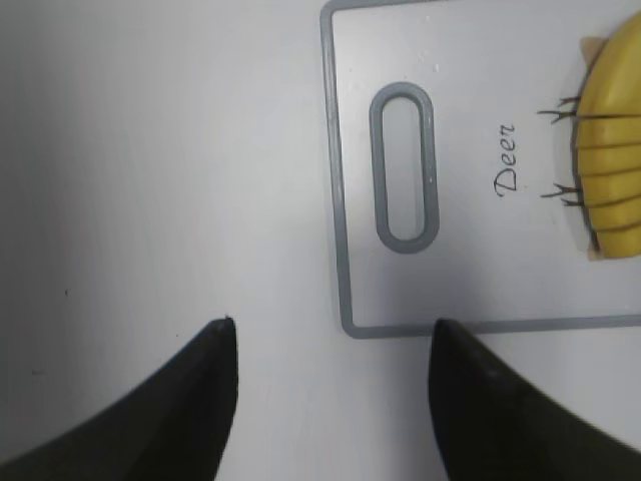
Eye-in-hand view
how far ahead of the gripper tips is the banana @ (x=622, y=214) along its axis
The banana @ (x=622, y=214) is 16.6 centimetres ahead.
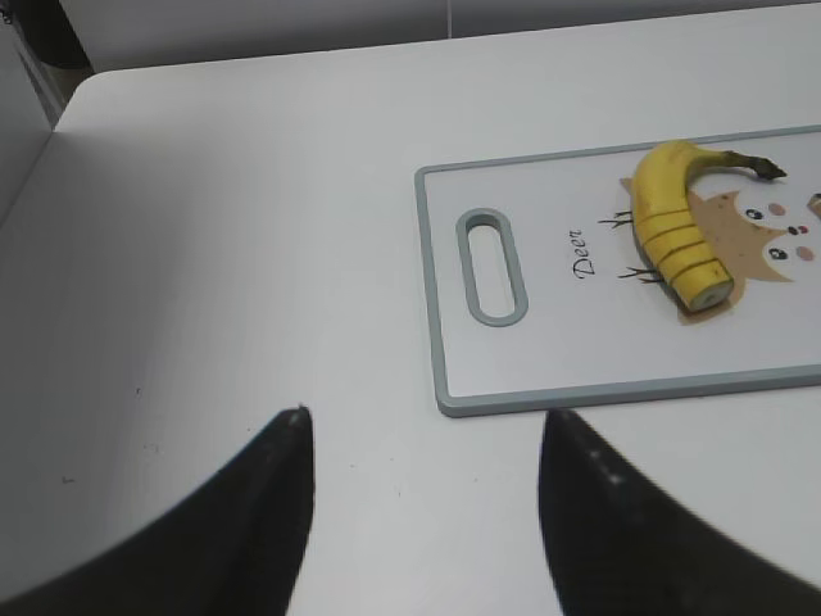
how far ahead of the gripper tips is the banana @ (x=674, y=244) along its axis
The banana @ (x=674, y=244) is 29.1 centimetres ahead.
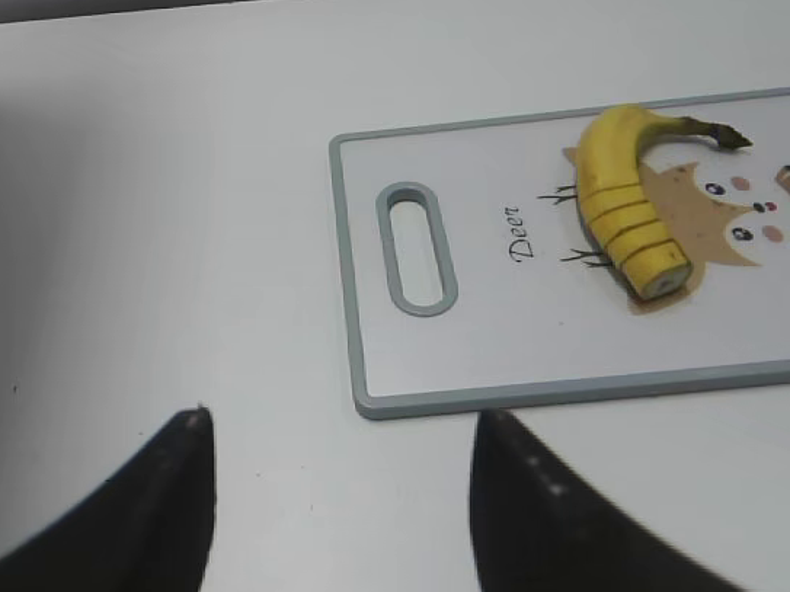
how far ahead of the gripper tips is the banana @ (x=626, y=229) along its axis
The banana @ (x=626, y=229) is 28.7 centimetres ahead.
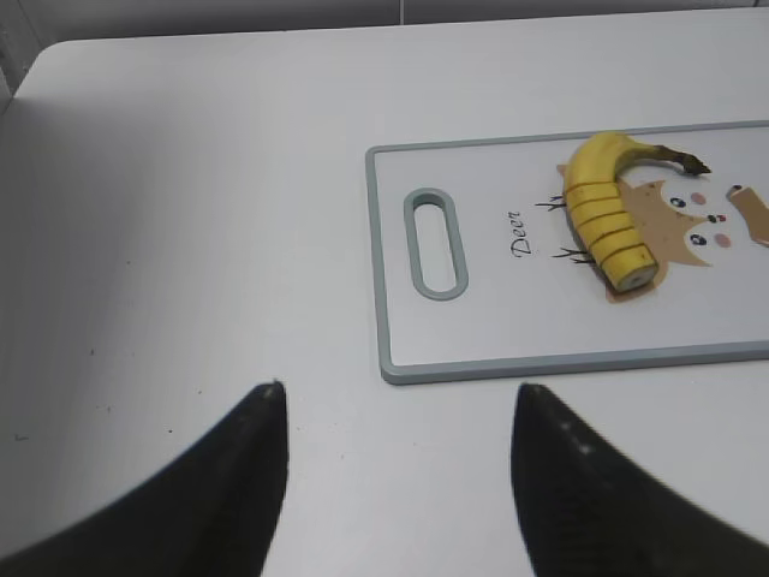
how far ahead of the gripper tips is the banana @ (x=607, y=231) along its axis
The banana @ (x=607, y=231) is 29.2 centimetres ahead.
